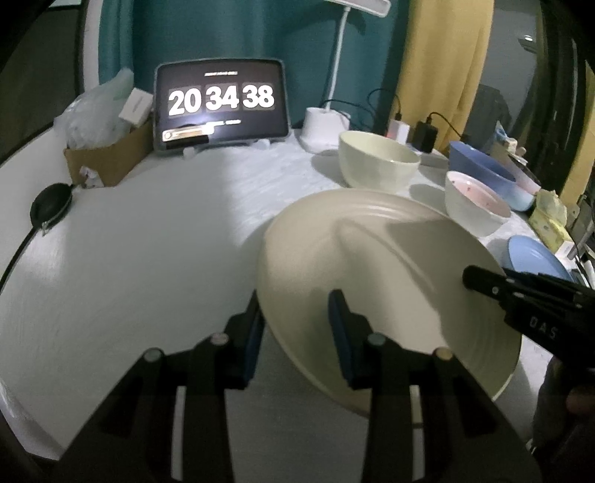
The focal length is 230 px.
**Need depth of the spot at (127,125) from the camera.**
0.234 m

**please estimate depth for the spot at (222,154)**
0.343 m

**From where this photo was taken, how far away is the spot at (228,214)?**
0.229 m

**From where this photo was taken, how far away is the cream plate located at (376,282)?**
0.154 m

